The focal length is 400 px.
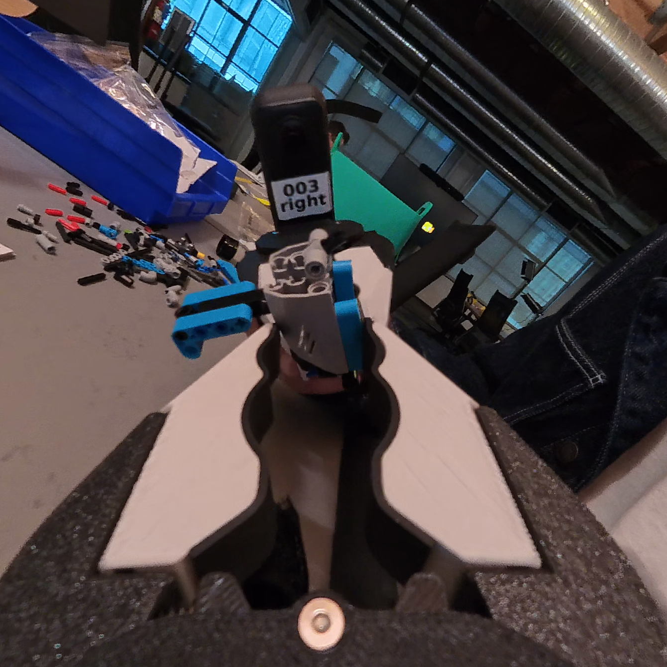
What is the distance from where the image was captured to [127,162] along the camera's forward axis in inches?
18.59

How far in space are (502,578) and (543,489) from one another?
0.070 feet

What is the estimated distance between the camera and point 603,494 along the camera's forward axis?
0.878 ft

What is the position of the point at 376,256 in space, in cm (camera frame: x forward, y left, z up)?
(23.3, -2.5, 4.2)

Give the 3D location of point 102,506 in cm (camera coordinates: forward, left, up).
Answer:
(6.8, 4.1, -3.1)

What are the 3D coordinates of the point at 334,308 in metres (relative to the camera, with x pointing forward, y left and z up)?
(0.137, 0.000, 0.008)

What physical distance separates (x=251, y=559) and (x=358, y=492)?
0.741 feet

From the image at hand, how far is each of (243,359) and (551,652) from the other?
88mm

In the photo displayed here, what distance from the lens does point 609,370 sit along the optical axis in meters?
0.310

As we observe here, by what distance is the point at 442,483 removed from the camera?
7.4 centimetres

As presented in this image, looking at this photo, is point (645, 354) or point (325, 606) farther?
point (645, 354)

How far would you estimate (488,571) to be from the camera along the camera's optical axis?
6.0 centimetres

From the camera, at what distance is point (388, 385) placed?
0.102m

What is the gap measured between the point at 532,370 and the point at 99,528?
37.7 centimetres

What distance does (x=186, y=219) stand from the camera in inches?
22.70

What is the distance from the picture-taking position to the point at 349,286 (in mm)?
145

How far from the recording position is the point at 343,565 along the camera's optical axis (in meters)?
0.220

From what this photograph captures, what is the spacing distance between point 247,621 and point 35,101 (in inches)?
23.54

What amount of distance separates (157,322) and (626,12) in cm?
475.4
